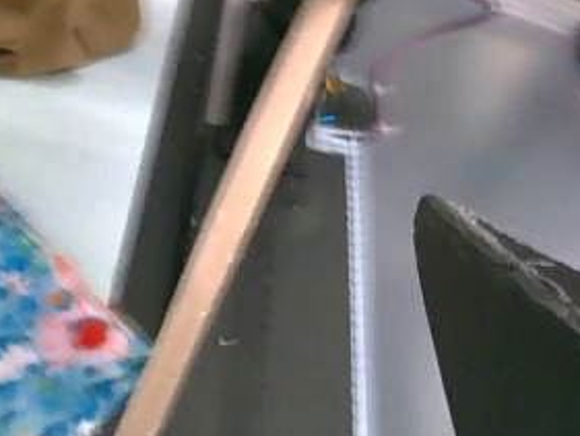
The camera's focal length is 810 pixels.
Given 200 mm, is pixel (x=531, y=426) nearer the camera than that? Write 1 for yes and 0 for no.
1
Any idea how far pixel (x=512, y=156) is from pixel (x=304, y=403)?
Approximately 349 mm.
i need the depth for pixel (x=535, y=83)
Approximately 845 mm.
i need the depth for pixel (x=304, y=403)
Approximately 512 mm.
